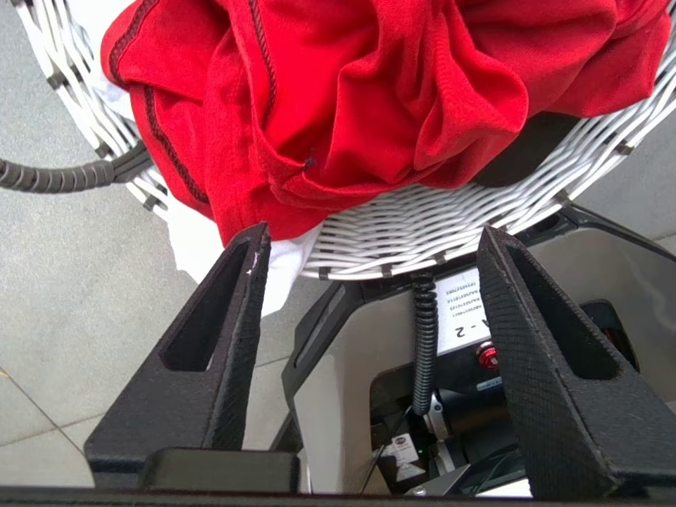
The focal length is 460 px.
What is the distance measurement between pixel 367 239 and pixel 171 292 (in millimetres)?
464

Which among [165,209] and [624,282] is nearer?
[165,209]

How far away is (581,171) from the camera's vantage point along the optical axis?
0.292m

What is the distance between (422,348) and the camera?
436mm

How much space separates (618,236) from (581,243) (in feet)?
0.136

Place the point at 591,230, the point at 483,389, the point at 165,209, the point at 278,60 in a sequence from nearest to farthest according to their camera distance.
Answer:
1. the point at 278,60
2. the point at 165,209
3. the point at 591,230
4. the point at 483,389

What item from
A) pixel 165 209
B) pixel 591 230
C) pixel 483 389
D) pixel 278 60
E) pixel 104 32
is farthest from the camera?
pixel 483 389

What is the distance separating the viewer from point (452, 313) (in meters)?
0.446

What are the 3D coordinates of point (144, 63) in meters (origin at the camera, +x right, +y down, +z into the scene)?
(-0.090, -0.088, 0.211)

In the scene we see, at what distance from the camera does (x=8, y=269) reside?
0.642 m

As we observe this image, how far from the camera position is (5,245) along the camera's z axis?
62.3cm

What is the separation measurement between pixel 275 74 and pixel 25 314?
0.695 metres

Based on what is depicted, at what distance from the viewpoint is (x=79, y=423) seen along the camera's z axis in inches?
32.22

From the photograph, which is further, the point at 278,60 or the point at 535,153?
the point at 535,153

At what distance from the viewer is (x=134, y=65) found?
0.211 m

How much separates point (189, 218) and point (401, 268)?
141 millimetres

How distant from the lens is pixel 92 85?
0.246 m

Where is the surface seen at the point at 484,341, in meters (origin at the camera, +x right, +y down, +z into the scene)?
(0.155, 0.093, 0.482)

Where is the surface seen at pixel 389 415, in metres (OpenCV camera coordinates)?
(0.060, 0.190, 0.531)

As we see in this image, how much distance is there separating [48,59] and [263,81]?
0.414ft

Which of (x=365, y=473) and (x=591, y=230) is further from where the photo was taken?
(x=365, y=473)

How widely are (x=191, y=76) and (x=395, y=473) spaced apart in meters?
0.533

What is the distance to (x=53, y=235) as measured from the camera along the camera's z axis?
2.052ft
